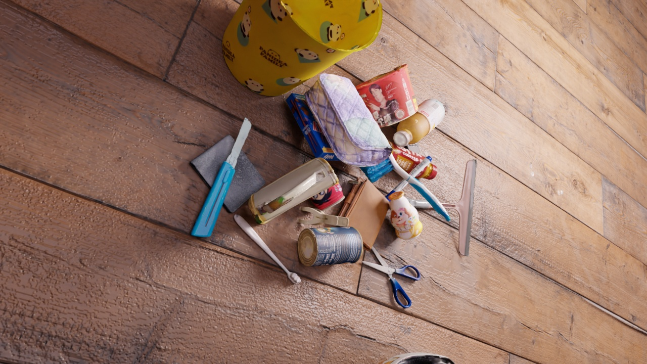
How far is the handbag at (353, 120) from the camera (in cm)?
94.0
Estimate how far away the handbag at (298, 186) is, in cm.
81.6
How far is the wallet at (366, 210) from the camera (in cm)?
101.1
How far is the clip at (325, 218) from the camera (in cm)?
90.4
